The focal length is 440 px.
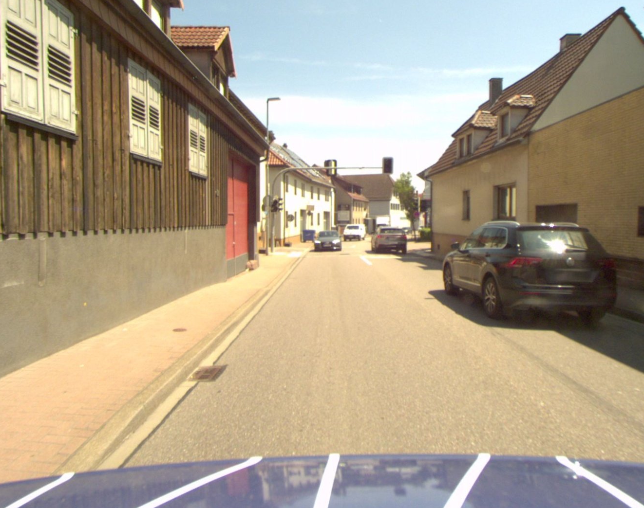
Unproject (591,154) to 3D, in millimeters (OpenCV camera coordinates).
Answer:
(6859, -2543, 10942)

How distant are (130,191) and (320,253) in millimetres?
21451

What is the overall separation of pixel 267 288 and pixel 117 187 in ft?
21.7

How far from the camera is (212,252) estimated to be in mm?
10877

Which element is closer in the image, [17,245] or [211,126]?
[17,245]

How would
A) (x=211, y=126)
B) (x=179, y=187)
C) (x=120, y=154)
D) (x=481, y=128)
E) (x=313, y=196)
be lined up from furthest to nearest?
(x=313, y=196) → (x=481, y=128) → (x=211, y=126) → (x=179, y=187) → (x=120, y=154)

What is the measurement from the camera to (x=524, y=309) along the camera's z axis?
5904mm

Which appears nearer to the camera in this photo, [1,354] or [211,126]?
[1,354]

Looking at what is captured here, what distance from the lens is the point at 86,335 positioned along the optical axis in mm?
5539

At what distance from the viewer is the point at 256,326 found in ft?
25.7

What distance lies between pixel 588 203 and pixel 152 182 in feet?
33.9

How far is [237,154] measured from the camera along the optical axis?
13120 mm

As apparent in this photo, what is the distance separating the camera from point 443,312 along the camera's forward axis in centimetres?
868

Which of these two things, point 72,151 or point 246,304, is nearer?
point 72,151

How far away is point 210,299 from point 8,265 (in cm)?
551

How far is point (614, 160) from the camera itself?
32.9 ft

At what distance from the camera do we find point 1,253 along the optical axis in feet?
13.7

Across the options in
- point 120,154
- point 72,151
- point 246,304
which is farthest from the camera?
point 246,304

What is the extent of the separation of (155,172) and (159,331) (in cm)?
253

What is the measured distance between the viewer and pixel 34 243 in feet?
15.2

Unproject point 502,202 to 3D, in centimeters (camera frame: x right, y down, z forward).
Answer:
(728, -210, 1751)

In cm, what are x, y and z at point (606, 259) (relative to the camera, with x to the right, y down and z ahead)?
(370, 6, 566)

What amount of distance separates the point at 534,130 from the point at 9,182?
47.3ft
